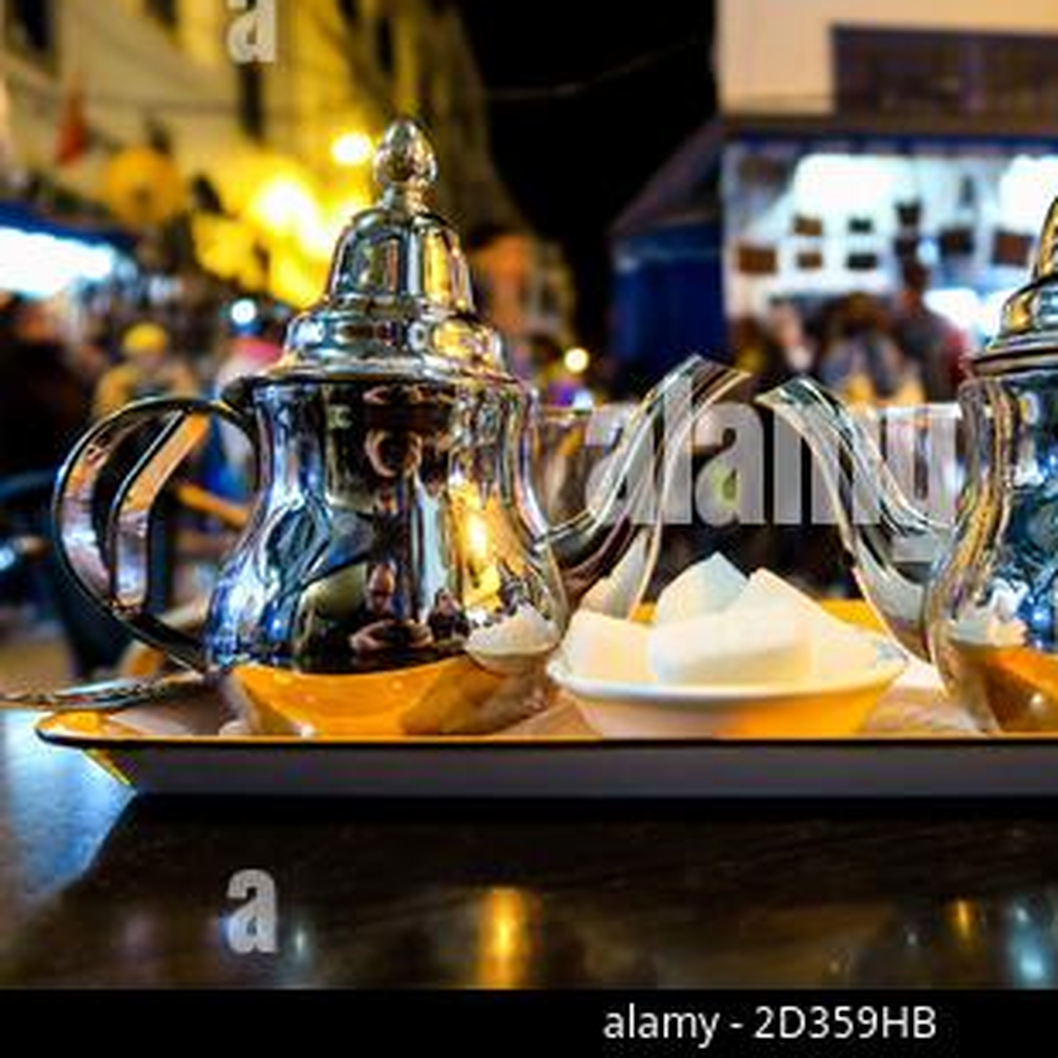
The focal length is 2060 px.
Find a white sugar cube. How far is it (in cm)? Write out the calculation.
Pixel: (734, 648)
Edge pixels: (648, 655), (809, 641)
Apparent span = √((809 − 648)² + (655 − 641)²) = 162 px
Actual span ≈ 4.0 cm
Depth = focal length × actual span ÷ apparent span = 2060 × 4.0 ÷ 162 = 50.9 cm
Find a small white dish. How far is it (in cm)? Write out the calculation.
Pixel: (734, 703)
Edge pixels: (580, 710), (881, 696)
Apparent span = √((881 − 580)² + (710 − 696)²) = 301 px
Actual span ≈ 7.4 cm
Depth = focal length × actual span ÷ apparent span = 2060 × 7.4 ÷ 301 = 50.6 cm
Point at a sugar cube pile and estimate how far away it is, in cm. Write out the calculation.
Pixel: (720, 635)
Edge pixels: (563, 641), (864, 635)
Apparent span = √((864 − 563)² + (641 − 635)²) = 301 px
Actual span ≈ 7.7 cm
Depth = focal length × actual span ÷ apparent span = 2060 × 7.7 ÷ 301 = 52.7 cm
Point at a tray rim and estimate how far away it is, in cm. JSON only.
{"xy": [796, 744], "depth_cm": 48.8}
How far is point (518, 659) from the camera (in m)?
0.546
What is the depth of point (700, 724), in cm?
50.2
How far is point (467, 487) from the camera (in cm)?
55.1
